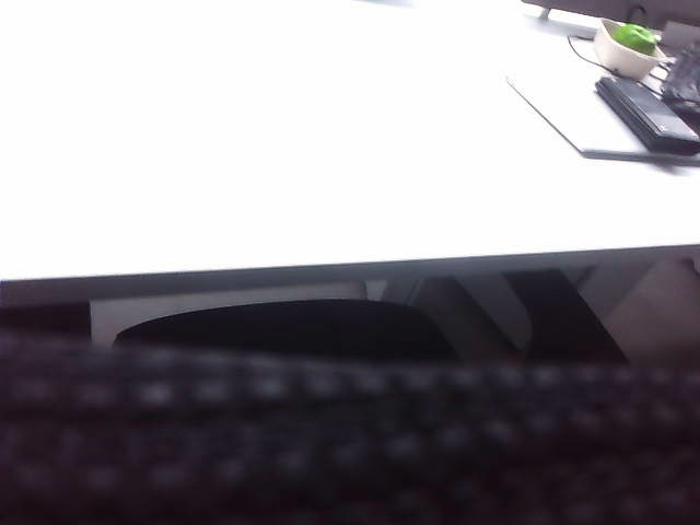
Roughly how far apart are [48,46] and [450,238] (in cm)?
42.9

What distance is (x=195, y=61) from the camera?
1.772 feet

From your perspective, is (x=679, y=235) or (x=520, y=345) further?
(x=520, y=345)

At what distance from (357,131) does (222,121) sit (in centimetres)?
13.9

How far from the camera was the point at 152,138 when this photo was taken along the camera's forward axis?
42.1cm

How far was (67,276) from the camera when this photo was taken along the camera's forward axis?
0.30 meters

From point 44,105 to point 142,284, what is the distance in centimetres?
20.9

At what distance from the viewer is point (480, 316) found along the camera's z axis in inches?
57.46

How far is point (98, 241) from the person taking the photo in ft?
1.07

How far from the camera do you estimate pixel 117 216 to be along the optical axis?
34.7 cm

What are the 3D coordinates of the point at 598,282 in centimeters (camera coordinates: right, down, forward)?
(56.9, 4.5, 118.6)

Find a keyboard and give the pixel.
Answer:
[645, 109]

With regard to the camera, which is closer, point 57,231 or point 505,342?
point 57,231

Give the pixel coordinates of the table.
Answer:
[275,131]

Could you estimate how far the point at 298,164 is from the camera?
0.45 meters

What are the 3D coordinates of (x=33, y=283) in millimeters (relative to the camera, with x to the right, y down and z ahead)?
(-194, 12, 297)

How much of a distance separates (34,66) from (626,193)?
635 millimetres

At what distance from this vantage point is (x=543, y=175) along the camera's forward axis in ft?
1.87

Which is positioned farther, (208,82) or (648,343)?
(648,343)
